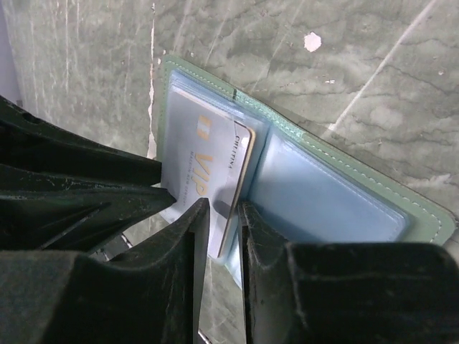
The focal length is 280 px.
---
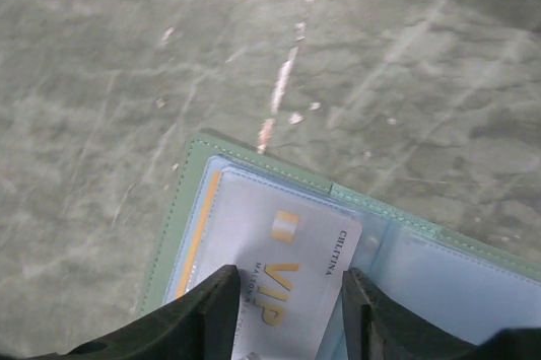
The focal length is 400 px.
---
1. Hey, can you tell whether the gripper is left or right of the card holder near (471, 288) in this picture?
left
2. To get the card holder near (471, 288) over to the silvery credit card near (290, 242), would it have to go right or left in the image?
left
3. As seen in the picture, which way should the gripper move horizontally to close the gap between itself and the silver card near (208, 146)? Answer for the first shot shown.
left
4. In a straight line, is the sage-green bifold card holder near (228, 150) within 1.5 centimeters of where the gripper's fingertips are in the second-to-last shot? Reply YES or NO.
NO
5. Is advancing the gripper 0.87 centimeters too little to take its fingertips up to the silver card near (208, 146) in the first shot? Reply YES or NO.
YES
